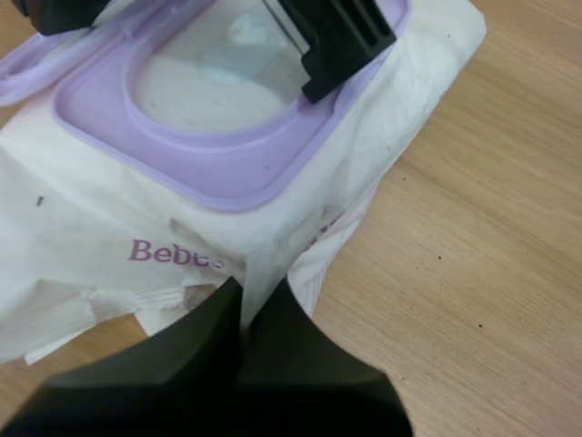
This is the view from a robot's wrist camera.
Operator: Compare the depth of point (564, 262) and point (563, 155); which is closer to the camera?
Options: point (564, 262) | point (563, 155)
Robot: point (564, 262)
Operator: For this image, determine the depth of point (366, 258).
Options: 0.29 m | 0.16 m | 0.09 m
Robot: 0.16 m
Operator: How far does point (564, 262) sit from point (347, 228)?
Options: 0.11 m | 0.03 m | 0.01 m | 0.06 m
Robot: 0.11 m
